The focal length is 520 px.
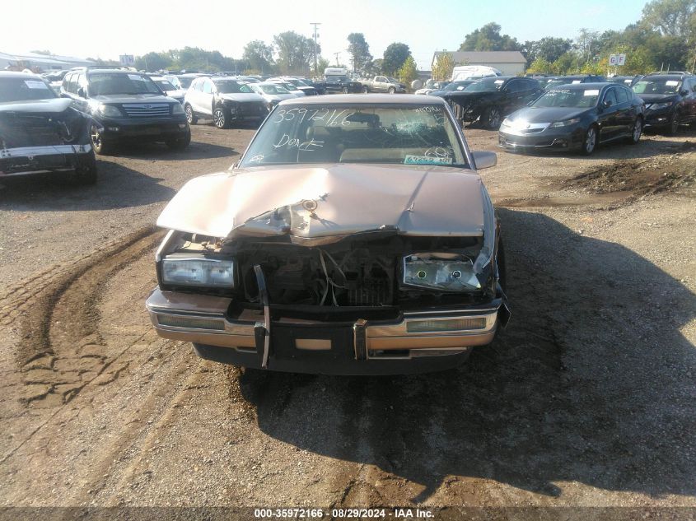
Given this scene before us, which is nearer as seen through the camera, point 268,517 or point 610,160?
point 268,517

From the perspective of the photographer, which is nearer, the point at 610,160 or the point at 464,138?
the point at 464,138

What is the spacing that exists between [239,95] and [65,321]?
46.7 feet

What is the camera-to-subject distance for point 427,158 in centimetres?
409

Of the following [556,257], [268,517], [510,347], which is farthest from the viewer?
[556,257]

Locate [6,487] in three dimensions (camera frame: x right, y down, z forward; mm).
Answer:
(-1649, 1096, 2521)

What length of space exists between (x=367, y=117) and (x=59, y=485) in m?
3.35

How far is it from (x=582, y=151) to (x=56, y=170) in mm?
10496

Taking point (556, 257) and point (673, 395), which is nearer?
point (673, 395)

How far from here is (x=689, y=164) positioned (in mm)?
9688

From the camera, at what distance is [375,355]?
2771 millimetres

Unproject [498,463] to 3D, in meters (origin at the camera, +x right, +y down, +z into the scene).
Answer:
(0.75, 1.01, 2.61)

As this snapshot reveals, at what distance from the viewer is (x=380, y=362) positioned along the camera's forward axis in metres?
2.80

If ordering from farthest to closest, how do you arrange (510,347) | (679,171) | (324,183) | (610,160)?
(610,160) → (679,171) → (510,347) → (324,183)

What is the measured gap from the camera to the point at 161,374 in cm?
342

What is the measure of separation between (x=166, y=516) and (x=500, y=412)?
1.83m

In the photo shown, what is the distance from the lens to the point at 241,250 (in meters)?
2.86

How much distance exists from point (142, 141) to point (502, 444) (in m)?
11.4

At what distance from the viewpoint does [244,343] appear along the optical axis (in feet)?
9.09

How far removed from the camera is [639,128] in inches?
518

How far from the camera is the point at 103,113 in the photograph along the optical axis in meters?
11.3

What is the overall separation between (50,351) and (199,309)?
1683 millimetres

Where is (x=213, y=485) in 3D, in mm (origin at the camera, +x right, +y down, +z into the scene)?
(-647, 1084, 2520)
